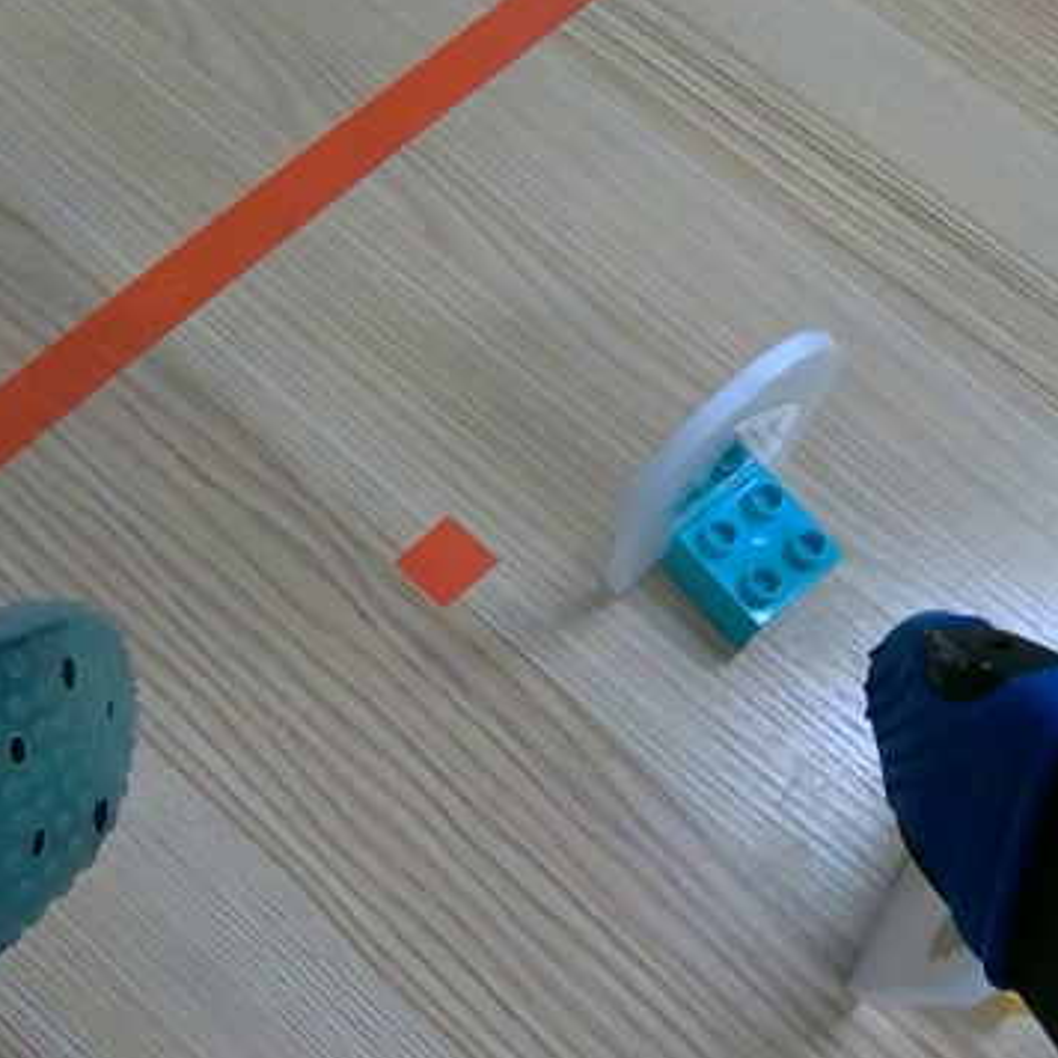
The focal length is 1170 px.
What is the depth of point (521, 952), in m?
0.279
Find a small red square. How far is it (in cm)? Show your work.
Location: (444, 563)
Endpoints: (421, 587), (472, 536)
Size in pixels = sqrt((472 - 421)**2 + (587 - 536)**2) = 72 px
True size ~ 1.9 cm
Distance from the camera = focal length * true size / size in pixels = 1170 * 1.9 / 72 = 30.9 cm
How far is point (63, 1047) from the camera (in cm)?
26.4
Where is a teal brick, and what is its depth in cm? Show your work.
Location: (747, 554)
Endpoints: (688, 590), (792, 497)
Size in pixels = sqrt((792 - 688)**2 + (590 - 497)**2) = 140 px
True size ~ 3.6 cm
Distance from the camera = focal length * true size / size in pixels = 1170 * 3.6 / 140 = 30.1 cm
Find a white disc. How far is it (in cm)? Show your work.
Location: (765, 405)
Endpoints: (617, 538), (838, 349)
Size in pixels = sqrt((838 - 617)**2 + (538 - 349)**2) = 291 px
True size ~ 6.4 cm
Distance from the camera = focal length * true size / size in pixels = 1170 * 6.4 / 291 = 25.7 cm
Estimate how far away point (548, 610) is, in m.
0.309
